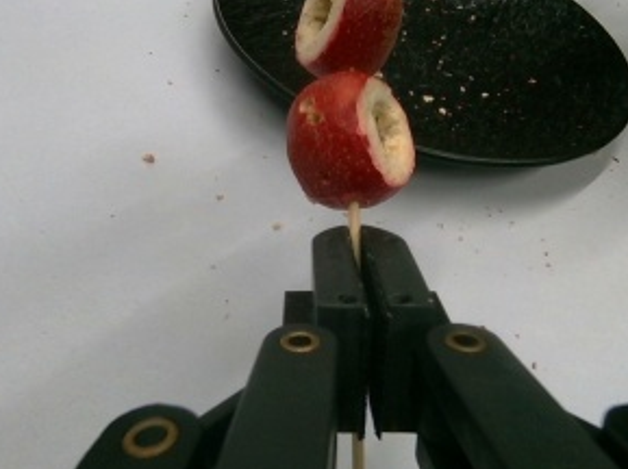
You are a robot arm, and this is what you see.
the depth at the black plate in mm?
235
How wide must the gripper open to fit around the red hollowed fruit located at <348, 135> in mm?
24
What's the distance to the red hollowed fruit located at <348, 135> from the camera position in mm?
82
